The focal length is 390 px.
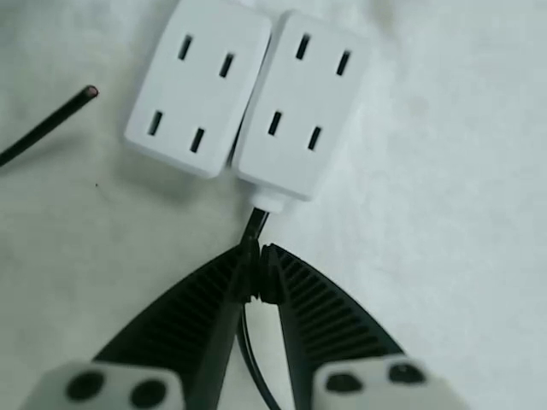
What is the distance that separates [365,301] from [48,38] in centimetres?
13.6

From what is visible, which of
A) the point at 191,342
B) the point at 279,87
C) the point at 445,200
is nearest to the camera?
the point at 191,342

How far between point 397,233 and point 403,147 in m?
0.030

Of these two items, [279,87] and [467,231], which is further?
[467,231]

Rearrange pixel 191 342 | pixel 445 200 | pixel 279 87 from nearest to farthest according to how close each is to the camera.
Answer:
pixel 191 342 → pixel 279 87 → pixel 445 200

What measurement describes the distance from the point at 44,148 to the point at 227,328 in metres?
0.085

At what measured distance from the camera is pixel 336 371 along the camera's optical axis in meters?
0.073

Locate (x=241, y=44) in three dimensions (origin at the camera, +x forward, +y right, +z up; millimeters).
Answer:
(106, -7, 42)

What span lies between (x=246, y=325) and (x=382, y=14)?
0.114 meters

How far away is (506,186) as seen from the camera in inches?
5.36

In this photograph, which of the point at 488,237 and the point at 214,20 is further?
the point at 488,237

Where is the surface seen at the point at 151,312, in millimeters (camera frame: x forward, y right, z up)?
(96, -29, -28)

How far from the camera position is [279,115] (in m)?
0.110

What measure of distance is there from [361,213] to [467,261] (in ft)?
0.139

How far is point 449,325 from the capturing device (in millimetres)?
143

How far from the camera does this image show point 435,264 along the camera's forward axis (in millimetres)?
140

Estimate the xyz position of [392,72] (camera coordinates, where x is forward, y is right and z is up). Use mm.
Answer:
(128, 41, 42)

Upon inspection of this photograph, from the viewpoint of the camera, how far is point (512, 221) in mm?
138

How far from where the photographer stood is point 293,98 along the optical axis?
10.8 centimetres

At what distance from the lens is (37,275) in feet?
0.438

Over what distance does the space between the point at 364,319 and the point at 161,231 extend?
0.074 metres

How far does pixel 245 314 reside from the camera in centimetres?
13.8

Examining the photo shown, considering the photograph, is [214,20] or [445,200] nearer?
[214,20]
